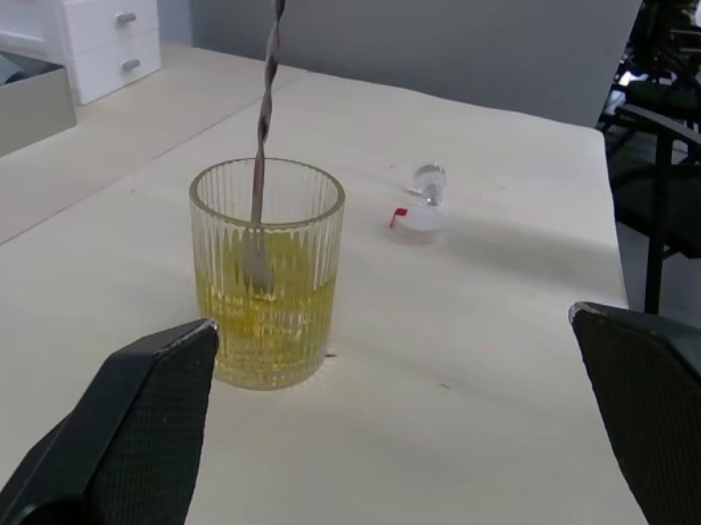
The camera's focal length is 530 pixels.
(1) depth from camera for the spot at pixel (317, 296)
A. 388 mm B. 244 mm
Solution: B
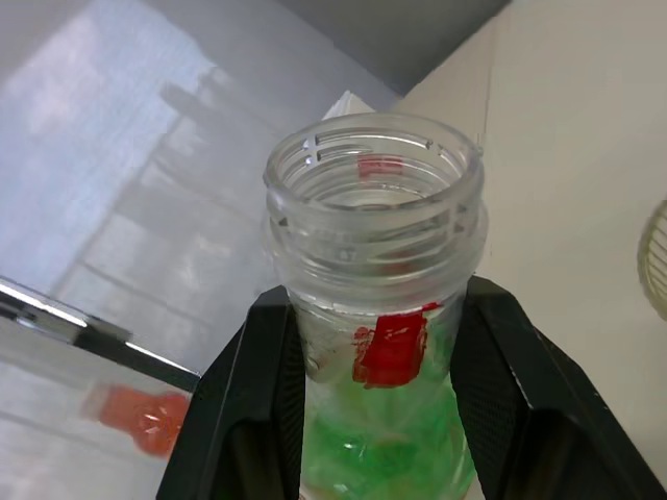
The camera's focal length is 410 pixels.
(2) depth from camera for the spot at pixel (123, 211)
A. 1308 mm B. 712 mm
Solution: B
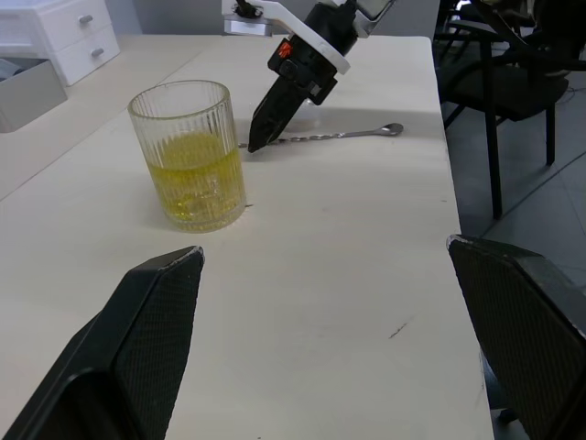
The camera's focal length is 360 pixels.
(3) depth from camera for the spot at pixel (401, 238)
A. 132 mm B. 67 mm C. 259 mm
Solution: C
